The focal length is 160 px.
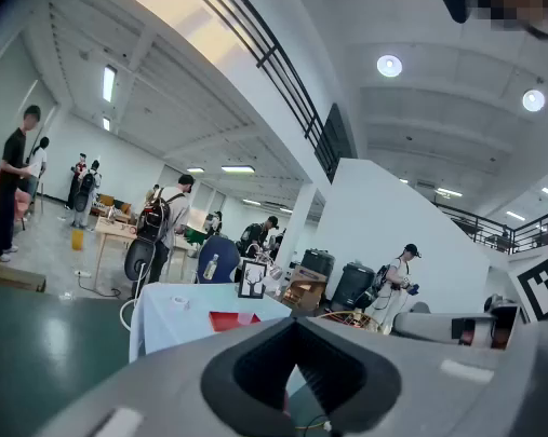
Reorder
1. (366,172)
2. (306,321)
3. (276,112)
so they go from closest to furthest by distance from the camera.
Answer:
(306,321) < (276,112) < (366,172)

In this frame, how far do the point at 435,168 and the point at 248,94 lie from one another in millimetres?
6341

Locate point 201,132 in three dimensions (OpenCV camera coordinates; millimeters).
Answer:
(-1541, -1839, 3204)

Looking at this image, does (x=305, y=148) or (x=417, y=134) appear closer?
(x=305, y=148)

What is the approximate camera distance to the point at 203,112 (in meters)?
2.53

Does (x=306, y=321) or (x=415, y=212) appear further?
(x=415, y=212)

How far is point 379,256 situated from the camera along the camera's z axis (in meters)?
2.72

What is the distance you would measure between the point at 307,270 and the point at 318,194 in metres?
1.80

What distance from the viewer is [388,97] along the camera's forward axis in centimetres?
312.0

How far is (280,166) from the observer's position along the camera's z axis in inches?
143.48

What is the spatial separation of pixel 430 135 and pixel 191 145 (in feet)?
21.27

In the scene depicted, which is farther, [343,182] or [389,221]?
[343,182]

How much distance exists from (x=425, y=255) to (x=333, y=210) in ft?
7.03

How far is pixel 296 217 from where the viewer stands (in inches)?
124.62

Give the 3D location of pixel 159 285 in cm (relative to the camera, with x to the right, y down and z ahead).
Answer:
(-48.6, 26.6, 58.3)

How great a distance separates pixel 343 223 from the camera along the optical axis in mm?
3290

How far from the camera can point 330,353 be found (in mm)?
60

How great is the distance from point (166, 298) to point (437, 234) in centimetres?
403.0

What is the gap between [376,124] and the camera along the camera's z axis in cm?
412.2

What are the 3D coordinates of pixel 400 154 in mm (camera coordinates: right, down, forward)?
(4279, -2342, 4572)

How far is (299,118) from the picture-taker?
2.67 metres

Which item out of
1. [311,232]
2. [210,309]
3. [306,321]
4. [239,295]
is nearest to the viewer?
[306,321]

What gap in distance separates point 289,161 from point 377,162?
16.011ft
